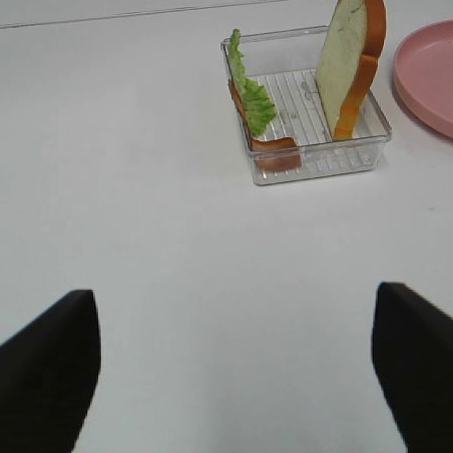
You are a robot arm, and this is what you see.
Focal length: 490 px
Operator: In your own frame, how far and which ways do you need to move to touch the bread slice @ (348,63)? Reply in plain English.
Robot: In the tool frame, the bread slice @ (348,63) is offset from the fingertips by 114 mm to the right, 19 mm up and 375 mm forward.
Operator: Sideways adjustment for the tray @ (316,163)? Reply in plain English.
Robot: The lateral offset of the tray @ (316,163) from the gripper fingertips is 83 mm to the right.
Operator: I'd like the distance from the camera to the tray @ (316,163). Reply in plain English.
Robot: The depth of the tray @ (316,163) is 462 mm.
